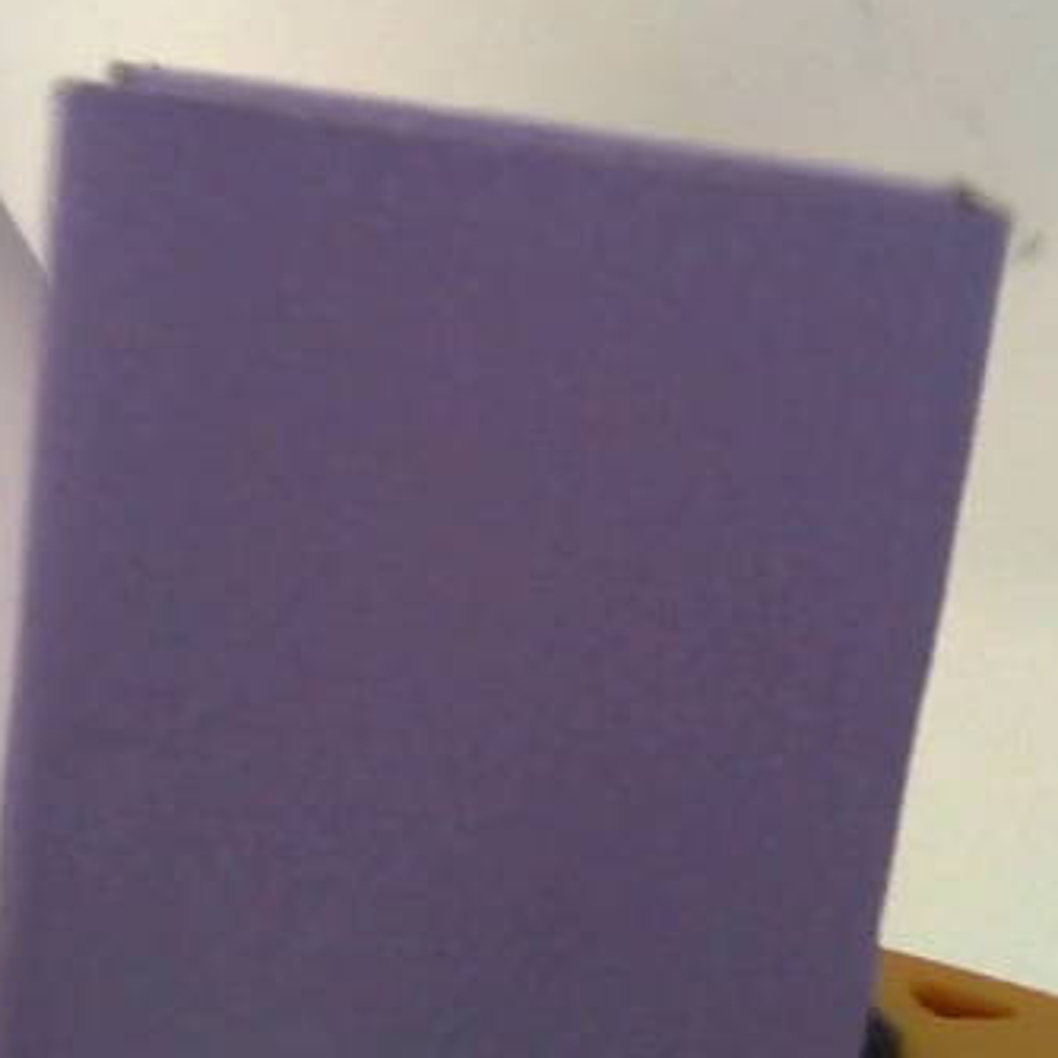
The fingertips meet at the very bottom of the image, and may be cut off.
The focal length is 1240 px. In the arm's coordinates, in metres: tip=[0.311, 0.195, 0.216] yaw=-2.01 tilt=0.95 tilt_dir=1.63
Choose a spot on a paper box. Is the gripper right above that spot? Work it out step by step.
Paper box: at (460, 742)
Going straight down, the gripper lands: right of the image
Offset right in the image ≈ 0.001 m
Offset up in the image ≈ 0.042 m
Image right, in the arm's axes = (cos(yaw), sin(yaw)) = (cos(-2.01), sin(-2.01)) = (-0.425, -0.905)
Image up, in the arm's axes = (-sin(yaw), cos(yaw)) = (0.905, -0.425)
Move = offset right · image right + offset up · image up = 0.001 · (-0.425, -0.905) + 0.042 · (0.905, -0.425) = (0.038, -0.019) m
New position = tip + move = (0.311, 0.195) + (0.038, -0.019) = (0.349, 0.176) m
Distance to move = √(0.038² + (-0.019)²) = 0.042 m
Lined up (within 0.02 m)? 0.042 ≥ 0.02, so no
